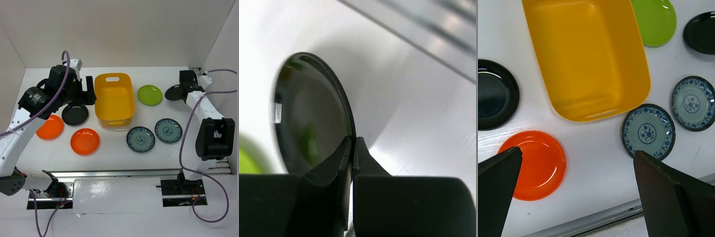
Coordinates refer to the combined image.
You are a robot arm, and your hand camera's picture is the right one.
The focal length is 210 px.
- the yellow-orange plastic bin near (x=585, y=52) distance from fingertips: 41 cm
